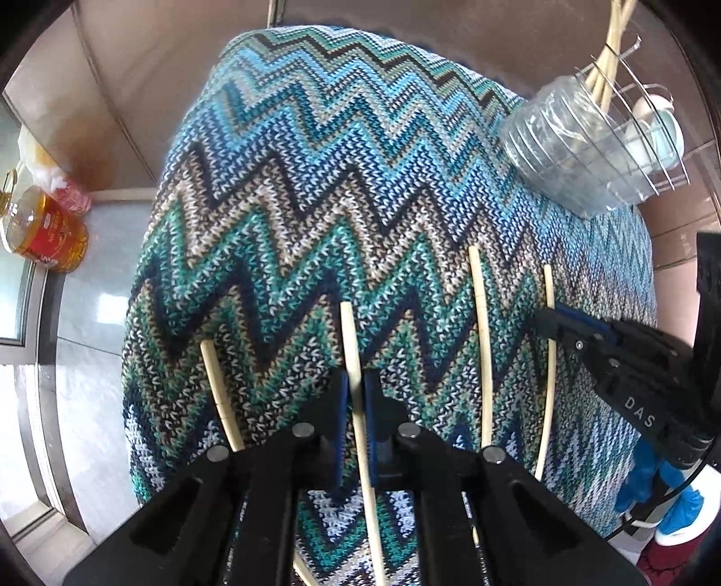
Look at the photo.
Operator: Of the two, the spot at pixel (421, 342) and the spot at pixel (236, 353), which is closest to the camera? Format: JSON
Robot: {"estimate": "spot at pixel (236, 353)"}
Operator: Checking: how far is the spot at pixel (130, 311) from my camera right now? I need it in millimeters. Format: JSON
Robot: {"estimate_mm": 93}
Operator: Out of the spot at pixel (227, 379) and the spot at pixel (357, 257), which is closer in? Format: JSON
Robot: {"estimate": "spot at pixel (227, 379)"}
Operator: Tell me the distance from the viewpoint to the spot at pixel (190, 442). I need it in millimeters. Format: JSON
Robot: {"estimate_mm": 95}
